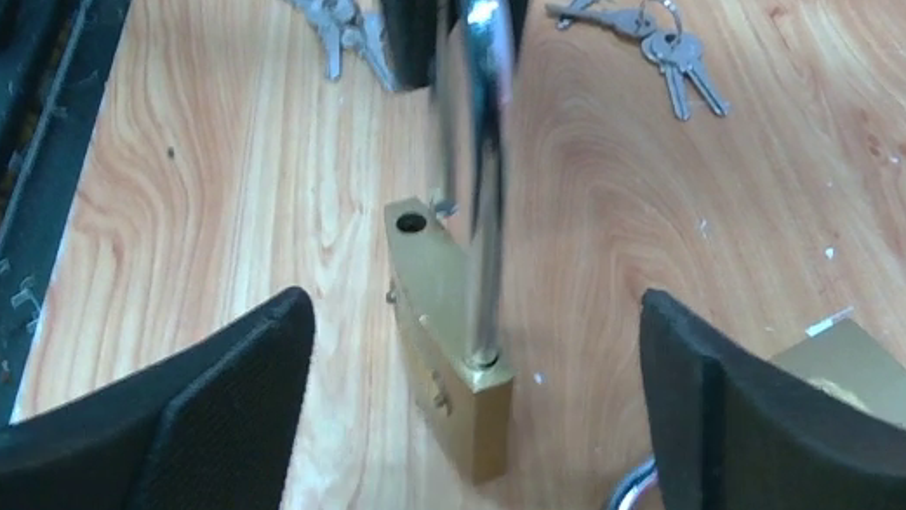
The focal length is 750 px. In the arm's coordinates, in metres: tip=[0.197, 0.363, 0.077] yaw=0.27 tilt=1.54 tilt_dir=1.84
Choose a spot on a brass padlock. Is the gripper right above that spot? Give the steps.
Brass padlock: at (444, 275)
Going straight down, the gripper lands at: (476, 310)
Offset right in the image ≈ -0.007 m
Offset up in the image ≈ 0.015 m
Image right, in the arm's axes = (cos(yaw), sin(yaw)) = (cos(0.27), sin(0.27)) = (0.964, 0.267)
Image up, in the arm's axes = (-sin(yaw), cos(yaw)) = (-0.267, 0.964)
Move = offset right × image right + offset up × image up = -0.007 × (0.964, 0.267) + 0.015 × (-0.267, 0.964) = (-0.011, 0.013) m
Target = tip + move = (0.197, 0.363) + (-0.011, 0.013) = (0.186, 0.376) m
Length of the move = √((-0.011)² + 0.013²) = 0.017 m
Lined up (within 0.02 m)? 0.017 < 0.02, so yes
